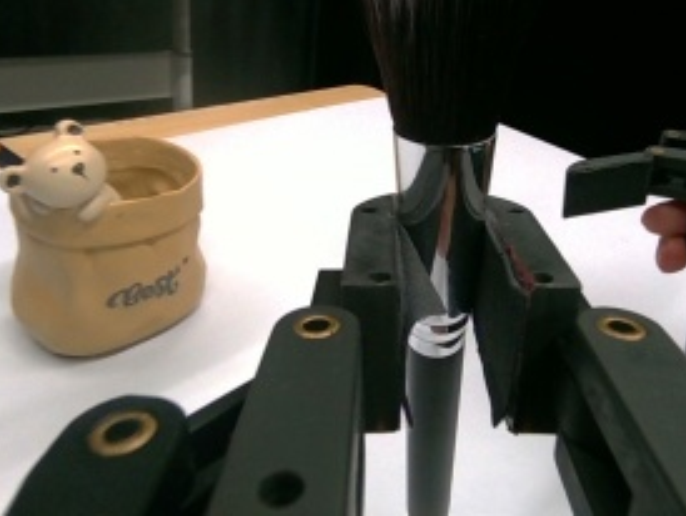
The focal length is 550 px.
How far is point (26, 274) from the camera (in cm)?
22.8
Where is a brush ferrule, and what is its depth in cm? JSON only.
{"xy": [444, 171], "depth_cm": 8.7}
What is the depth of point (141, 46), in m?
1.691
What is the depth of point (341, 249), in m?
0.355
